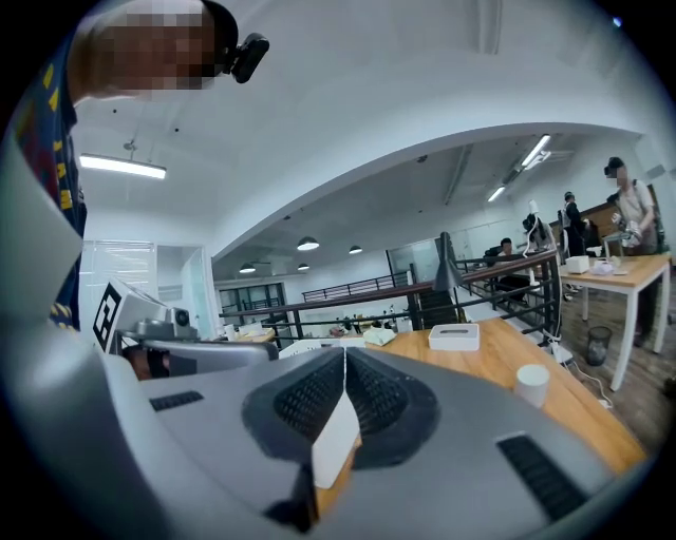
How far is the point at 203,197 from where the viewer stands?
2.48 metres

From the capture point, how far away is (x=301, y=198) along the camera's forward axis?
1.66 m

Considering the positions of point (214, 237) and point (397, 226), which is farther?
point (397, 226)

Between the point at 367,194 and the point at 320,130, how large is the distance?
3099mm

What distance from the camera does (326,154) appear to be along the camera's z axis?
1491 millimetres

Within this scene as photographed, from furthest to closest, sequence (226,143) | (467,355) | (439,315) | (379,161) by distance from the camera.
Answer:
(439,315) → (226,143) → (379,161) → (467,355)

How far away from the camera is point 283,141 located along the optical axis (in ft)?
5.90

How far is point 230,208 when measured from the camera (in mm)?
2401

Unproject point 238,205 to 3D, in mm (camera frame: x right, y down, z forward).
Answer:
(-1787, -1060, 2272)

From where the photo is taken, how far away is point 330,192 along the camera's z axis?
165.0 cm

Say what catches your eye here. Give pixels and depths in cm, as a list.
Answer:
- white box (454,336): 56.6 cm

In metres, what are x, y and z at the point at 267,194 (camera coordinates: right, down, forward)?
(-1.034, -0.991, 1.900)

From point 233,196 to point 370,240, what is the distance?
5548mm

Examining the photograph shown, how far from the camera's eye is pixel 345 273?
25.249ft

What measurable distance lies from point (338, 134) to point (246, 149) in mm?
1934

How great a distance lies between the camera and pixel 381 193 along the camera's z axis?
4508mm

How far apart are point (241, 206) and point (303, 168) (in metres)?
1.35

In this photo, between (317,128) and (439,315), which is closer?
(317,128)
